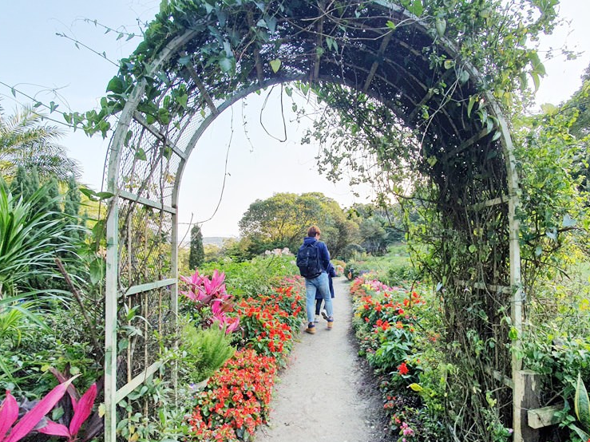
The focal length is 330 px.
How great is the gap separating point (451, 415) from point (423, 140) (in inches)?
68.0

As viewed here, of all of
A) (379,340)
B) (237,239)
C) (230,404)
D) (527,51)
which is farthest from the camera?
(237,239)

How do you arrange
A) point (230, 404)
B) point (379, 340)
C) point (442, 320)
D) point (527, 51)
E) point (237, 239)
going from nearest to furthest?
point (527, 51)
point (442, 320)
point (230, 404)
point (379, 340)
point (237, 239)

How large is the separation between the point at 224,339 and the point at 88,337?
1.33m

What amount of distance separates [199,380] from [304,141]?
2.15 meters

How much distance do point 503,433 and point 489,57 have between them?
1.87m

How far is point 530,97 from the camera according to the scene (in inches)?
64.7

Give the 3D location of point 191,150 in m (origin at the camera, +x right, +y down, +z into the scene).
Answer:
(-0.69, -0.47, 2.37)

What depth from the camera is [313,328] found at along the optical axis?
17.8 feet

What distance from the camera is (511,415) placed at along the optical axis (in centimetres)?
160

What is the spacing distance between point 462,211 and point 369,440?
6.66 feet

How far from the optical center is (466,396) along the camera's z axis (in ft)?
5.91

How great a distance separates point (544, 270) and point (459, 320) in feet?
1.80

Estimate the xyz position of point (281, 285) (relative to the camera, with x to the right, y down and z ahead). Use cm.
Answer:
(-24, 132, 656)

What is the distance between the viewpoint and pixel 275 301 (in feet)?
17.2

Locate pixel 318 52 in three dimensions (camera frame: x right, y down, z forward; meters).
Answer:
(0.13, -0.80, 1.64)

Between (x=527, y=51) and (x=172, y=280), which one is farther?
(x=172, y=280)

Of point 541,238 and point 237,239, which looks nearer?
point 541,238

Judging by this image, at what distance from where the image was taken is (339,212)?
20.0 m

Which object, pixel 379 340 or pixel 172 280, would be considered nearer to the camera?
pixel 172 280

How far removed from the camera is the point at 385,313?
166 inches

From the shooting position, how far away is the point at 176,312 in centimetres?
238

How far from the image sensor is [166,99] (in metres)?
1.87
